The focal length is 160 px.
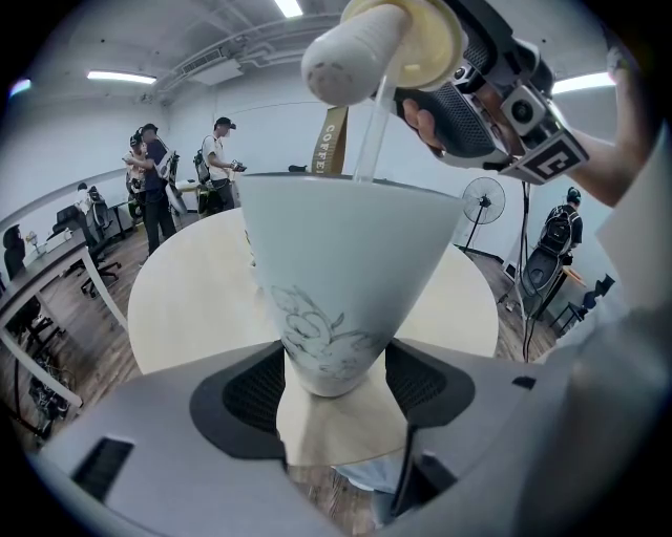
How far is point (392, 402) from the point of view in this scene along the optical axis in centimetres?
11.7

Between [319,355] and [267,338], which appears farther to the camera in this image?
[267,338]

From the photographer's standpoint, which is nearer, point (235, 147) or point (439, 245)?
point (439, 245)

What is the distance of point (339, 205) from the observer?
0.097 feet

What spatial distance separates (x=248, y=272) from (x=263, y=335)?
0.479ft

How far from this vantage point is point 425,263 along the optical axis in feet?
0.135

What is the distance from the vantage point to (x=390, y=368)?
83mm

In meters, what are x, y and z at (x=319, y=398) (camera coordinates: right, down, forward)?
(-0.014, 0.122, 0.119)

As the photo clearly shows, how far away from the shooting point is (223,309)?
0.635ft

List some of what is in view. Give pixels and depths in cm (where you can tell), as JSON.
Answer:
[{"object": "faint flower drawing", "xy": [319, 331], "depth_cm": 5.3}, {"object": "clear straw", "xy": [370, 137]}]

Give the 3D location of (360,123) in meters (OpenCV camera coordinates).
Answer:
(0.404, -2.258, 1.999)

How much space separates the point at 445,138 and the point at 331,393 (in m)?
0.226

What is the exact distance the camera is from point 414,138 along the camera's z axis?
1.884m

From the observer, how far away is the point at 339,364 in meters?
0.067

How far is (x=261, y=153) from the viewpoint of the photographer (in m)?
2.369

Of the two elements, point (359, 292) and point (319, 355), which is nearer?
point (359, 292)

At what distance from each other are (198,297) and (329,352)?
0.848 feet

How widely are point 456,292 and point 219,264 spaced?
0.484m
